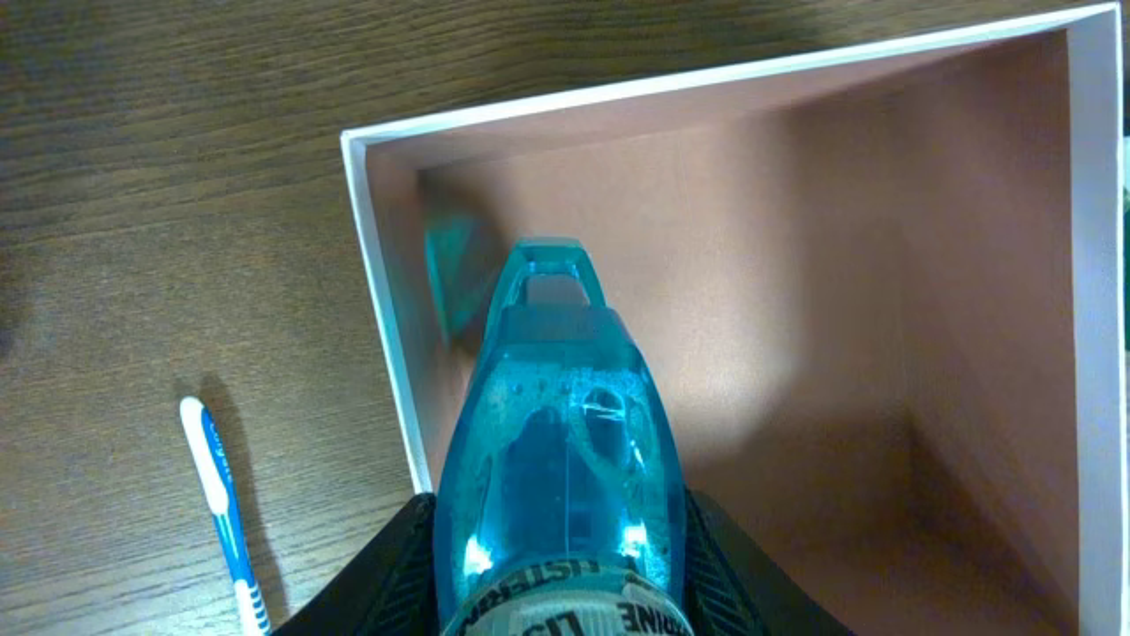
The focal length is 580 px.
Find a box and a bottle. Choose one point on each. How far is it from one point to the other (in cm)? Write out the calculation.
Box: at (841, 205), depth ~ 23.5 cm
Bottle: at (558, 539), depth ~ 7.1 cm
Gap across the image ~ 13.6 cm
Depth gap = 23.5 - 7.1 = 16.4 cm
Total distance = sqrt(gap across the image**2 + depth gap**2) = sqrt(13.6**2 + 16.4**2) = 21.3 cm
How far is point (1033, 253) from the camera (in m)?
0.172
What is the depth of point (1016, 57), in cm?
16.6
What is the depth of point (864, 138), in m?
0.231
